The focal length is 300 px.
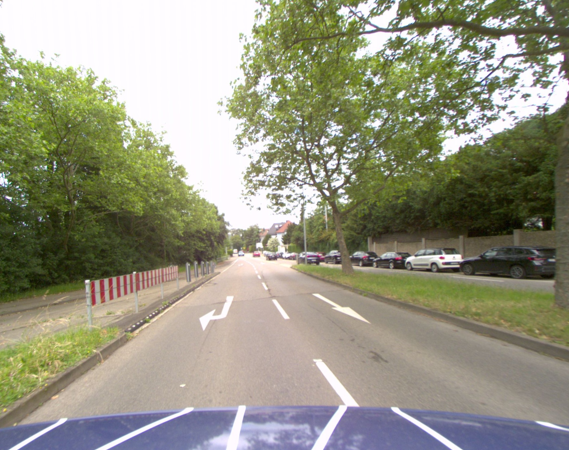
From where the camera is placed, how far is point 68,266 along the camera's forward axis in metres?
17.1

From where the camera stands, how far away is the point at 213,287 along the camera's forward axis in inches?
591

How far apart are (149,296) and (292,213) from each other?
38.5 feet

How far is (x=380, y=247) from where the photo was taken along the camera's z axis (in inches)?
1367

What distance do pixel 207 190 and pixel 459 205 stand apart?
23922 mm

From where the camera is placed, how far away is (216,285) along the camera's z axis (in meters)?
16.0

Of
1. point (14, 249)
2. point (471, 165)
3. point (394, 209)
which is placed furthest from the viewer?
point (394, 209)

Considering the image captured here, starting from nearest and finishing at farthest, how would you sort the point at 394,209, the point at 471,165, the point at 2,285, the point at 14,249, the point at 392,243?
1. the point at 2,285
2. the point at 14,249
3. the point at 471,165
4. the point at 394,209
5. the point at 392,243

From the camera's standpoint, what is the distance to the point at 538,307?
24.4 feet

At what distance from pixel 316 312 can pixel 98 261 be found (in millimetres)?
17203

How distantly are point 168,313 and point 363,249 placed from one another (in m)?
32.2

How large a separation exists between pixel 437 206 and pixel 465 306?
1993 cm

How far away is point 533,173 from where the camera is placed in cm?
2166

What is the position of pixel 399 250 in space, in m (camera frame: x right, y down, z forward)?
(11.07, 2.68, 31.36)

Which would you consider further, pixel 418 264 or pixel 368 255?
pixel 368 255

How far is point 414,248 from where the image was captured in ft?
95.8

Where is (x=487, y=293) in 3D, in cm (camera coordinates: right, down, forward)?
(567, 199, 927)

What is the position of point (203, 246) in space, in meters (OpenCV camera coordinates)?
(-11.30, 2.98, 39.68)

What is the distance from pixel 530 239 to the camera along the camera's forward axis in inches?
766

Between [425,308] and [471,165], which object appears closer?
[425,308]

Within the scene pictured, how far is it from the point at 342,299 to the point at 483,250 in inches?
646

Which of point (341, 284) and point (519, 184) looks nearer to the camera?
point (341, 284)

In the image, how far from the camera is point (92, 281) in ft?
62.4
